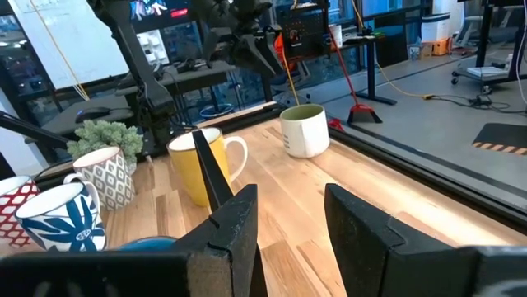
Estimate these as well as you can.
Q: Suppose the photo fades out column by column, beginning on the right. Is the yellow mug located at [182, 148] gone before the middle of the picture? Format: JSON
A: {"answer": "no"}
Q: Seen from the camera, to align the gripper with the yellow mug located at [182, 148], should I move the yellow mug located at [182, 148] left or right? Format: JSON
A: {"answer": "right"}
